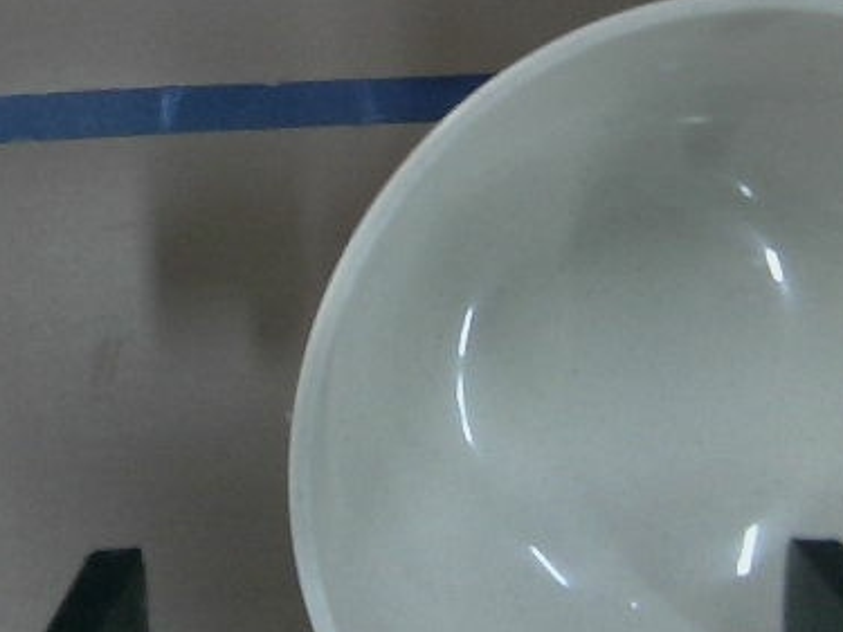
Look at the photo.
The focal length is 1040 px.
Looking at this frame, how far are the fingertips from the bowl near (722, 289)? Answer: 10 centimeters
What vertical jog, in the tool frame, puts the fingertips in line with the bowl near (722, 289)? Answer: up by 3 centimeters
